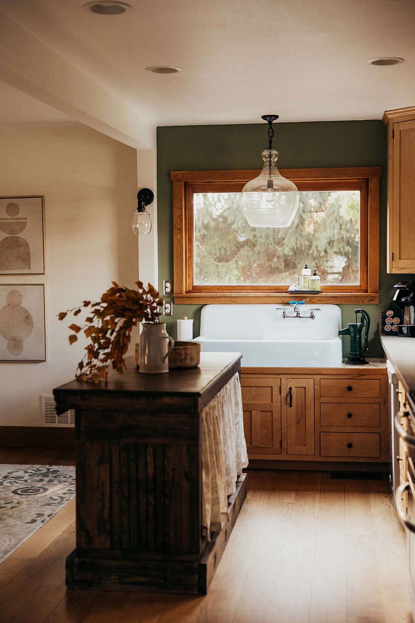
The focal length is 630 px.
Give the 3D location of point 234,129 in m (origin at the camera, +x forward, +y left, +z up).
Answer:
(4.70, -0.20, 1.36)

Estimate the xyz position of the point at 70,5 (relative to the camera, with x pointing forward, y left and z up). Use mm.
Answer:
(2510, 550, 1224)

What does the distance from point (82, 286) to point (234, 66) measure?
7.50 ft

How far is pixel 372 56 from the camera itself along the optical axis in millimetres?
3123

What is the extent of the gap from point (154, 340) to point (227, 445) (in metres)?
0.70

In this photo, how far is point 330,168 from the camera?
4586 mm

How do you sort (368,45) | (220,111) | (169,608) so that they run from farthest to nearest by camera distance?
(220,111)
(368,45)
(169,608)

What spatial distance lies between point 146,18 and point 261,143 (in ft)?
7.08

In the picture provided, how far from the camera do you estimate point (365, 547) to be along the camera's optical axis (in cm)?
300

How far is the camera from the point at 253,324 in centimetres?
477

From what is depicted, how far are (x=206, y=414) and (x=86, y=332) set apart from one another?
1.96ft

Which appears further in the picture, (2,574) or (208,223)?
(208,223)

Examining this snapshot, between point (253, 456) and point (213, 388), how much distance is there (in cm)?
180

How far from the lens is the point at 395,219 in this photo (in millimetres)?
4156

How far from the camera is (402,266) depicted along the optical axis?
4184 millimetres

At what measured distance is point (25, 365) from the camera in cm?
500

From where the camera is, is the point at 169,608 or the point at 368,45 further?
the point at 368,45

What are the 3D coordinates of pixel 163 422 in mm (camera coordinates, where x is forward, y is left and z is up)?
(2445, 171, -432)

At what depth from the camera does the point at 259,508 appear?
3529 millimetres

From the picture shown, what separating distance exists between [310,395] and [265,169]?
1583 millimetres

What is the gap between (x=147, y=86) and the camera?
3652 mm

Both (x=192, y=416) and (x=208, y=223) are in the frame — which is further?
(x=208, y=223)

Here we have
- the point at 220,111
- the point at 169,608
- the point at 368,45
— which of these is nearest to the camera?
the point at 169,608
